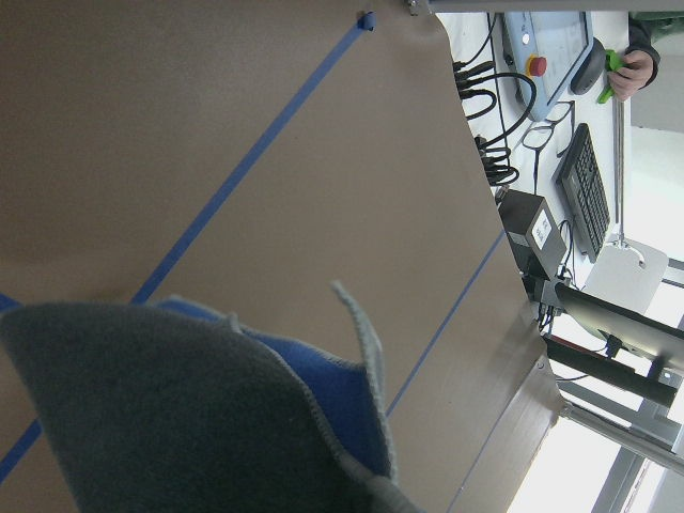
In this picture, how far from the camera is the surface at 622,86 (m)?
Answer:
Seen from the camera, the surface at 622,86 lies at a depth of 1.077 metres.
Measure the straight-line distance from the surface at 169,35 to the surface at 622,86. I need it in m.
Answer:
The direct distance between the surface at 169,35 and the surface at 622,86 works out to 1.082 metres.
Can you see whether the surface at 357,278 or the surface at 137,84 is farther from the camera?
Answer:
Depth comparison of the surface at 357,278 and the surface at 137,84: the farther is the surface at 357,278.
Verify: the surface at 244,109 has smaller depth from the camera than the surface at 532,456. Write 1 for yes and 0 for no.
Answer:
1
